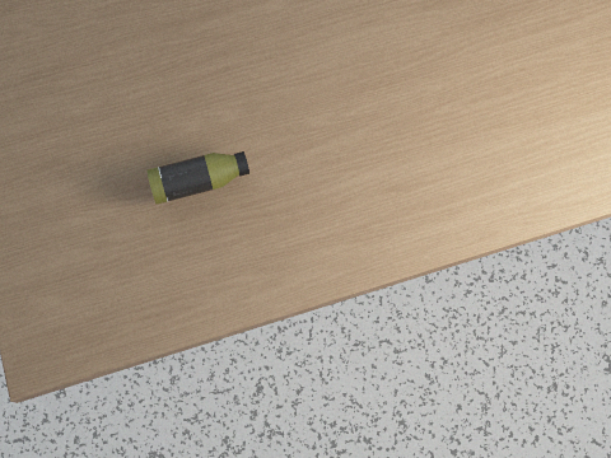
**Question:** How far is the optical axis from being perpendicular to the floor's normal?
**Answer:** 72°

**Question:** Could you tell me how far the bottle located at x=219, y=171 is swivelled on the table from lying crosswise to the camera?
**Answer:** 16°

